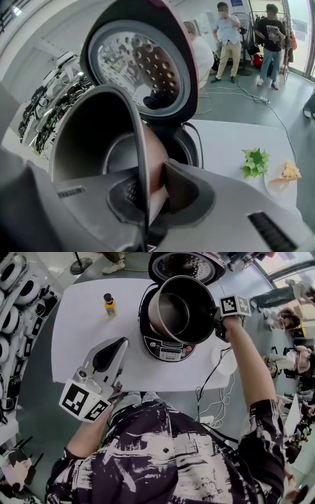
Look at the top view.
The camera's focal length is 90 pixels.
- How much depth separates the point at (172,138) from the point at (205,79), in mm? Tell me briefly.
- 694mm behind.
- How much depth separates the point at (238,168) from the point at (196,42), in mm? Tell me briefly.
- 407mm behind.
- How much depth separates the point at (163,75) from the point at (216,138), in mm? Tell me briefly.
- 201mm behind.
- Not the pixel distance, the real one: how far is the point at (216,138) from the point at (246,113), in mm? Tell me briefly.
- Roughly 1223mm in a straight line.
